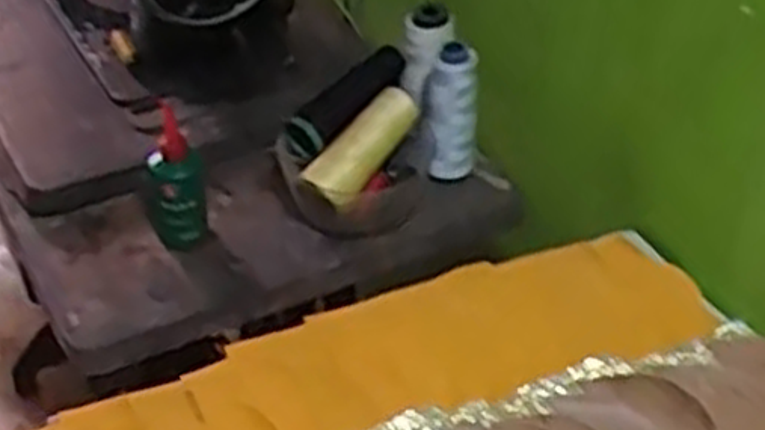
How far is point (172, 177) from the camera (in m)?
0.836
